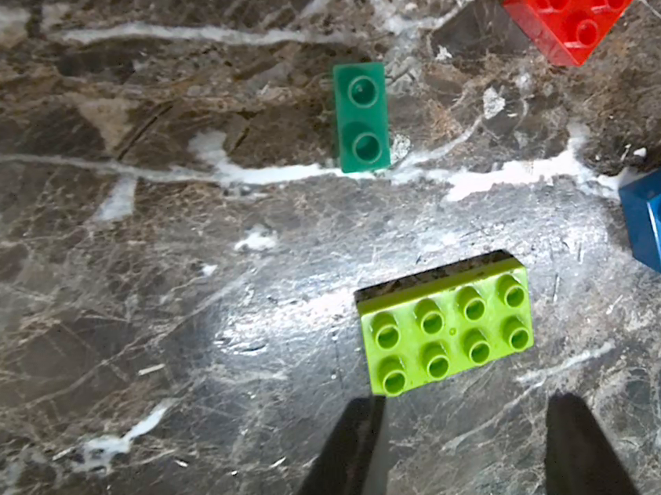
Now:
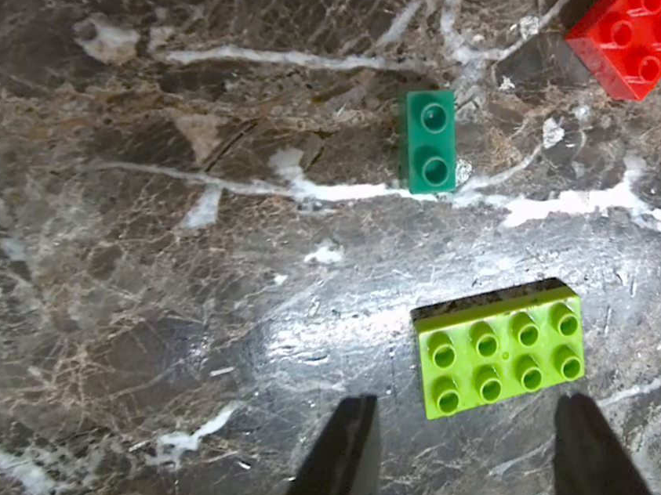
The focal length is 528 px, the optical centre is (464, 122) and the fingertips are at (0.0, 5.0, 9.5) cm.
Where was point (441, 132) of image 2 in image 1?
[371, 107]
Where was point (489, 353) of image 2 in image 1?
[435, 330]
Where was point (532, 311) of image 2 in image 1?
[478, 285]
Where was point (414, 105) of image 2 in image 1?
[341, 79]
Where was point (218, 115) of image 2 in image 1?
[127, 98]
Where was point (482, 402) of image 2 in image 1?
[430, 379]
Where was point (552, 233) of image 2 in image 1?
[497, 204]
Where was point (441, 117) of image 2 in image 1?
[370, 91]
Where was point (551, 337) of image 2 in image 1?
[498, 309]
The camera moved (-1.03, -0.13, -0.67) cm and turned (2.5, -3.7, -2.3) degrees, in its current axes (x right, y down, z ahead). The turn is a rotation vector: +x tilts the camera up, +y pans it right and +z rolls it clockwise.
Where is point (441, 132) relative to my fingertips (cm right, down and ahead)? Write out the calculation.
Match in image 1: (371, 107)
Lens distortion: small
With the camera's turn undone = (371, 107) rotated by (-2.5, 3.7, 2.3) degrees = (406, 127)
Disparity in x = 406 - 441 = -35 px
Pixels from centre = 406 - 464 = -58 px
Depth = (focal length * move right - pixels from centre * move ahead) / disparity = (528 * (-1.03) - (-58) * (-0.67)) / (-35) = (-543.84 - 38.86) / (-35) = -582.7 / (-35) = 16.6 cm
Right of the camera = (x - centre x) * depth / focal length = (441 - 464) * 16.6 / 528 = -0.7 cm
Down from the camera = (y - centre y) * depth / focal length = (132 - 122) * 16.6 / 528 = 0.3 cm
From the fingertips = (right, down, depth) - fingertips = (-0.7, 0.3, 16.6) - (0.0, 5.0, 9.5) = (-0.7, -4.7, 7.1) cm
Would closing now pinch that exact spot? no
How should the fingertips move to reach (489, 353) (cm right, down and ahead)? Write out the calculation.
Match in image 1: (435, 330)
Lens distortion: small
With the camera's turn undone = (435, 330) rotated by (-2.5, 3.7, 2.3) degrees = (460, 356)
Disparity in x = 460 - 489 = -29 px
Pixels from centre = 460 - 464 = -4 px
Depth = (focal length * move right - pixels from centre * move ahead) / disparity = (528 * (-1.03) - (-4) * (-0.67)) / (-29) = (-543.84 - 2.68) / (-29) = -546.52 / (-29) = 18.8 cm
Right of the camera ≈ 0.9 cm
Down from the camera ≈ 7.7 cm
From the fingertips = (right, down, depth) - fingertips = (0.9, 7.7, 18.8) - (0.0, 5.0, 9.5) = (0.9, 2.7, 9.3) cm
Would closing now pinch that exact spot? no
